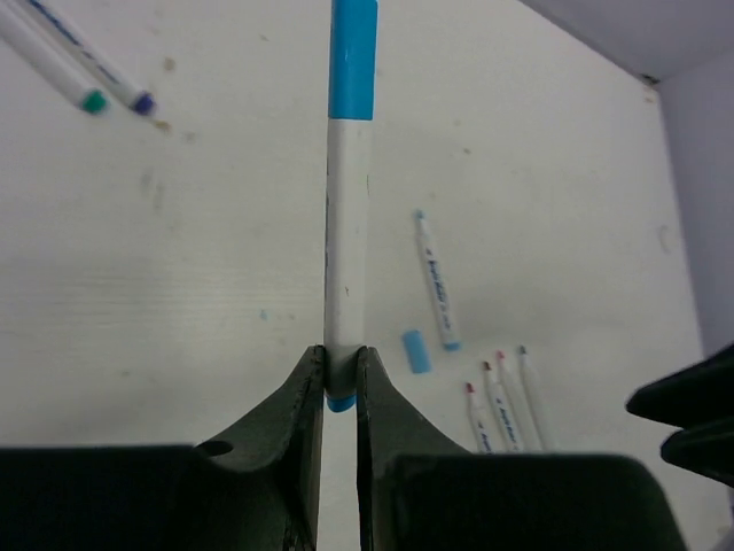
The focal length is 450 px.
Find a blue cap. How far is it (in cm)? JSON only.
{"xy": [416, 350], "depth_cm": 32.7}
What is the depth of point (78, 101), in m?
0.219
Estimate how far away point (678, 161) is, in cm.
77.1
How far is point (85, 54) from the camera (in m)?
0.220
